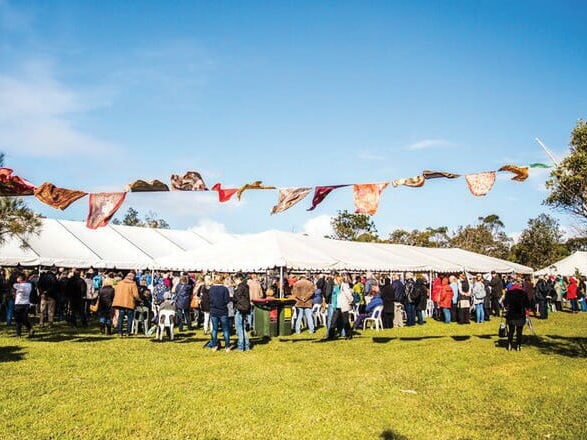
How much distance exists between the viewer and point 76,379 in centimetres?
726

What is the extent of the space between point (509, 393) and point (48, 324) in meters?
13.3

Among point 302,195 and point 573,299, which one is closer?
point 302,195

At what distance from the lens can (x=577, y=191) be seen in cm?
935

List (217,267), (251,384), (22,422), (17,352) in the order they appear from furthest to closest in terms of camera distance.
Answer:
(217,267) → (17,352) → (251,384) → (22,422)

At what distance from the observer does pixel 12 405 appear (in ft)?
18.9

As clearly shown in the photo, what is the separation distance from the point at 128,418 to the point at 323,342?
716cm

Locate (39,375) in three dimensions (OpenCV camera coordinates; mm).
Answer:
(-4206, 2576, 7419)

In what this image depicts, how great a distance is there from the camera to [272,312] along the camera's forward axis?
41.9 feet

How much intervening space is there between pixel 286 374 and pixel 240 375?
2.61ft

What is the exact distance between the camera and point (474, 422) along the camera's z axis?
19.0 ft

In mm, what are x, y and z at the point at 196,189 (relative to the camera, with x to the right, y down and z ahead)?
(-1938, -606, 9156)

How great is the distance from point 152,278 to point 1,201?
8975mm

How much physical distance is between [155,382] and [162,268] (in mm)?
13460

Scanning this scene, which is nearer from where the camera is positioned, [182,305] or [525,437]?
[525,437]

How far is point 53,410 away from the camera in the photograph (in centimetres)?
563

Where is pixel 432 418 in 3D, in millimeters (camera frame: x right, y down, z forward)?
(1688, 2431, 5867)

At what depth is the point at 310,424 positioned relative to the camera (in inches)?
215

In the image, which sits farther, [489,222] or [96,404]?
[489,222]

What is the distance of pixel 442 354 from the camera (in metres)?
10.3

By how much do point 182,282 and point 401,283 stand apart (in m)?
7.53

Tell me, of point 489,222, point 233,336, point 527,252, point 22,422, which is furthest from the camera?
point 489,222

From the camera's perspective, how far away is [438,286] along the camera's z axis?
18291mm
